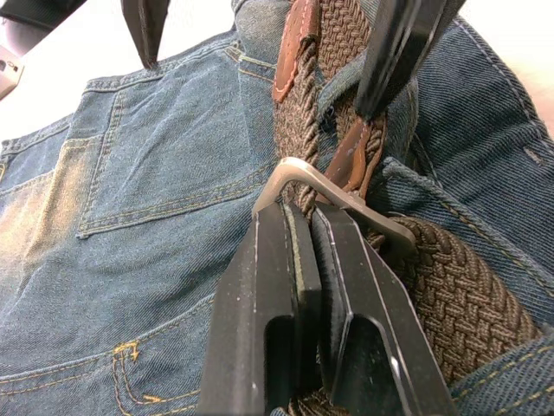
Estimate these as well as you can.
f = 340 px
**Range to the silver buckle @ 355,204 (centimetres)?**
around 9.4 centimetres

**How far away from the viewer does the braided belt @ 459,277 sit (centimetres)?**
around 8.8 centimetres

**Give me the range from the camera to the spot at 97,328. (Unit: centimetres)**
around 19.7 centimetres

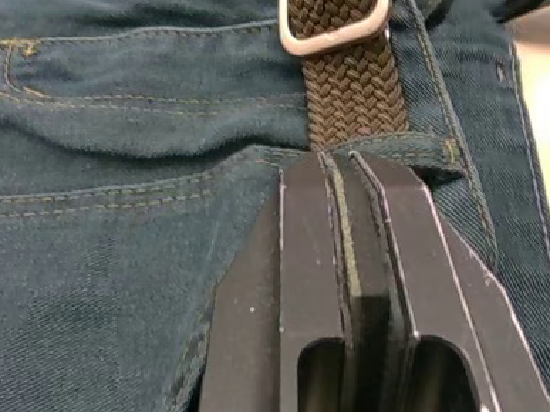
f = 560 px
**Range to the spot at 289,63 (centimetres)?**
around 21.7 centimetres

**How far away from the viewer does the braided belt @ 347,63 sit (centimetres)?**
around 20.0 centimetres

**Give me the range from the camera to the spot at 24,176. (Unit: centimetres)**
around 20.5 centimetres

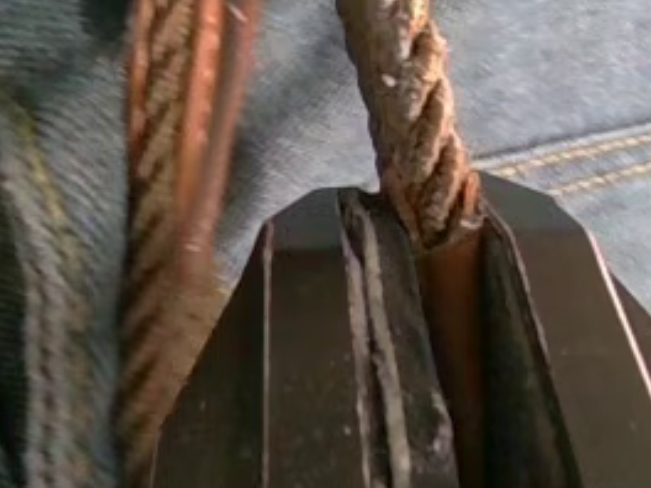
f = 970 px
**Range to the spot at 3,38 (centimetres)?**
around 11.6 centimetres

**How far away from the viewer does the spot at 612,385 sit (centimetres)?**
around 6.5 centimetres

**Give me the range from the camera to the spot at 430,117. (Unit: centimetres)**
around 8.1 centimetres

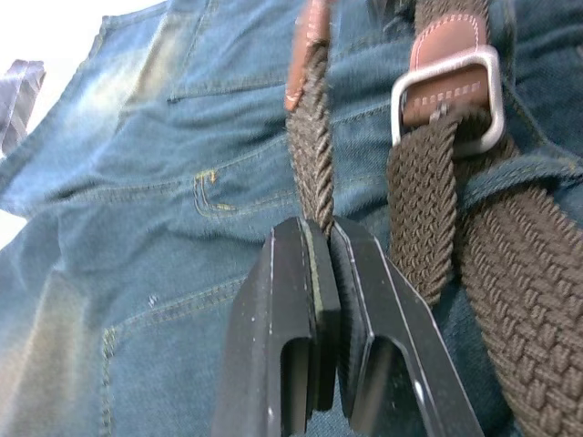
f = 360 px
**Range to the silver rectangular buckle @ 447,96 (centimetres)?**
around 14.9 centimetres

**How far away from the viewer does the spot at 545,170 sit (centimetres)?**
around 11.9 centimetres

**Give me the range from the camera to the woven braided belt @ 313,155. (Unit: centimetres)**
around 9.4 centimetres

